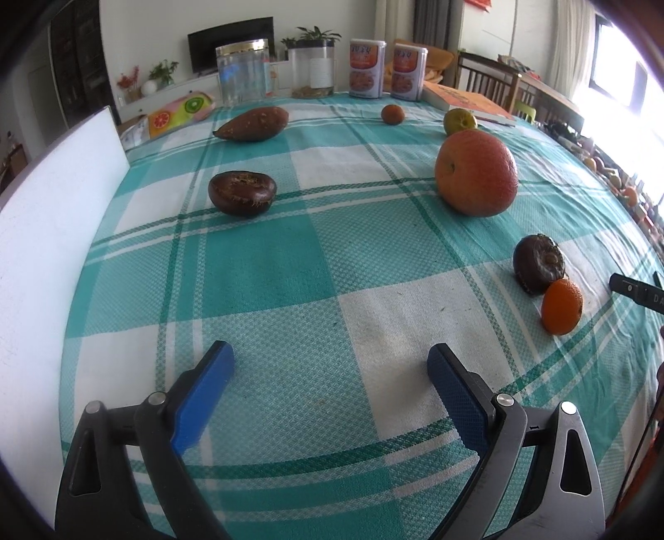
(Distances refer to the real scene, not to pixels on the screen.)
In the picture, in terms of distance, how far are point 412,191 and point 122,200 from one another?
0.29 m

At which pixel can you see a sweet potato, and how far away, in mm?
[252,123], 234 mm

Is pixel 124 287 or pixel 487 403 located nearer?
pixel 487 403

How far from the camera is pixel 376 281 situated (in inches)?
5.50

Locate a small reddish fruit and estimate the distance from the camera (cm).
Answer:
(393,113), 28.4 cm

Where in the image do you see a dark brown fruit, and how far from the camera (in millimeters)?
(242,192), 153 millimeters

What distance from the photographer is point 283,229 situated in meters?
0.17

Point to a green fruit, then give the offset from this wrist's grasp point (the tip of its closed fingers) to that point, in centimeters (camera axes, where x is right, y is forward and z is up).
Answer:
(460, 121), offset (16.9, 12.3, 23.1)

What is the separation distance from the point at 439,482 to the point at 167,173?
0.34 metres

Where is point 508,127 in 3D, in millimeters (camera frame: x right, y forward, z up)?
(387, 380, 316)

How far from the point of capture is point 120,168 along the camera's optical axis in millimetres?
223

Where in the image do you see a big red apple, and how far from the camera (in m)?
(476,173), 0.142 m

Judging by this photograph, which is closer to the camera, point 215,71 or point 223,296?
point 223,296

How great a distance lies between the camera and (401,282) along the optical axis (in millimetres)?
139

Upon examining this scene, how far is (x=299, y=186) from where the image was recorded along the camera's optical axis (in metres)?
0.20

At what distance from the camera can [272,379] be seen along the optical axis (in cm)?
10.7

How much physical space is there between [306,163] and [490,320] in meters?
0.20

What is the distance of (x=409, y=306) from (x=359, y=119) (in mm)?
285

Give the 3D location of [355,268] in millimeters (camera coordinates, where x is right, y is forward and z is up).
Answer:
(15, 145, 4)

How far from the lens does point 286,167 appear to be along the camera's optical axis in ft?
0.71

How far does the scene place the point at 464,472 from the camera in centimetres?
7.5

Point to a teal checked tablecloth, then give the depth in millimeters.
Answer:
[265,274], 143 millimeters
